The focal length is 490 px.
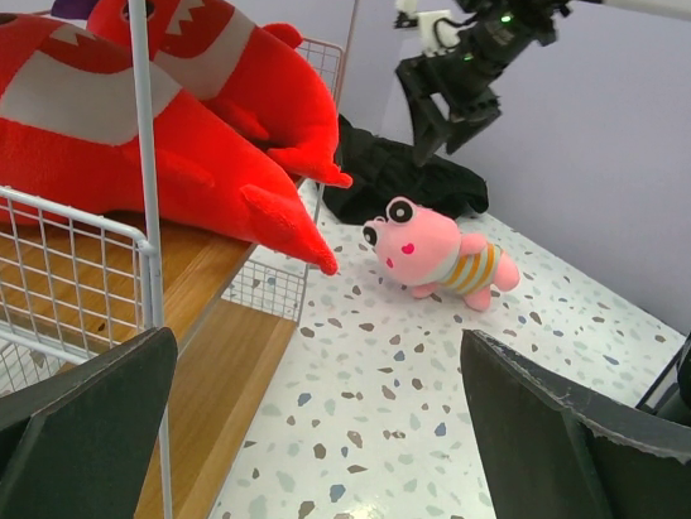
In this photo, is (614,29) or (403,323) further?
(614,29)

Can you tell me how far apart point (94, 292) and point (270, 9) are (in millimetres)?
716

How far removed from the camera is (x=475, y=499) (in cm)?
45.8

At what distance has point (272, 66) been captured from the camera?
1.148 feet

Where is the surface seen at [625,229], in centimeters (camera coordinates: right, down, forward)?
(46.4, -5.0, 80.9)

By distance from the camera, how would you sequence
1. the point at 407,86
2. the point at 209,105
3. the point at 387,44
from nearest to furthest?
the point at 209,105
the point at 407,86
the point at 387,44

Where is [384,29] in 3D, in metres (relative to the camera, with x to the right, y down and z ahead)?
(0.079, -0.467, 0.994)

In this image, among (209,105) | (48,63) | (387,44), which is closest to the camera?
(48,63)

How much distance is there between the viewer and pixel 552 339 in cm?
67.1

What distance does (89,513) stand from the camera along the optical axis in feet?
0.32

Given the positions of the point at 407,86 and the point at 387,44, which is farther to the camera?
the point at 387,44

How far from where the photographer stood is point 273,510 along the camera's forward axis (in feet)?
1.35

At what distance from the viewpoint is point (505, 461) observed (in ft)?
0.36

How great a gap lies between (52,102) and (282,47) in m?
0.20

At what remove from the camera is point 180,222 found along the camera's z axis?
0.26m

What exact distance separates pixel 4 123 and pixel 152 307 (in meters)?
0.10

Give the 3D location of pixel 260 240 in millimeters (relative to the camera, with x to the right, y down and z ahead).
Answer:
(-42, -9, 242)

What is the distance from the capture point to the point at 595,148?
2.657 ft

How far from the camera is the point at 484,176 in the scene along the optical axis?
0.98 metres

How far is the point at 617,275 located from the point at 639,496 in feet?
2.92

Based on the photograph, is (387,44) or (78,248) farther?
(387,44)

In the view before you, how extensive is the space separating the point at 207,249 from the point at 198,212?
31 millimetres

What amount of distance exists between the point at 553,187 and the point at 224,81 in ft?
2.32
